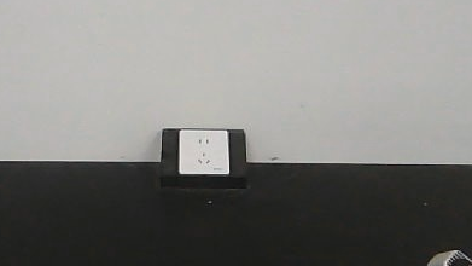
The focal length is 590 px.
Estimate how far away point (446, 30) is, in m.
0.985
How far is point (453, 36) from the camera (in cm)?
98.7
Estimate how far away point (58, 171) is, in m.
1.040
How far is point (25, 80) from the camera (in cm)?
101.7
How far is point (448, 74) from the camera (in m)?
1.017
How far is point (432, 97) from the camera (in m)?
1.032
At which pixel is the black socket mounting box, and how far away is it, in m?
(238, 178), 0.990 m
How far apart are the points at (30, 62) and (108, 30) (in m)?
0.145
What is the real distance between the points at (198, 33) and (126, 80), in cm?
15.0
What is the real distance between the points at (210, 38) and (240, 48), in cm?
5.4
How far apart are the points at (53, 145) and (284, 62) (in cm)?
43.8
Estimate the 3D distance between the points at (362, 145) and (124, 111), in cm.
43.5
